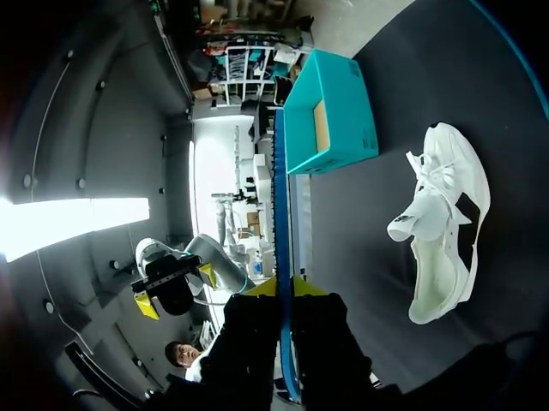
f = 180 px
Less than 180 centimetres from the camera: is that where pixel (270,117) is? no
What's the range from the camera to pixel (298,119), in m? 0.690 metres
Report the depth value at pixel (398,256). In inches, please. 13.3 inches
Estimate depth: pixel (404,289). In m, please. 0.310 metres
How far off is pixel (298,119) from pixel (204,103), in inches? 189.6 inches
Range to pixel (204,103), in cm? 399.2 centimetres
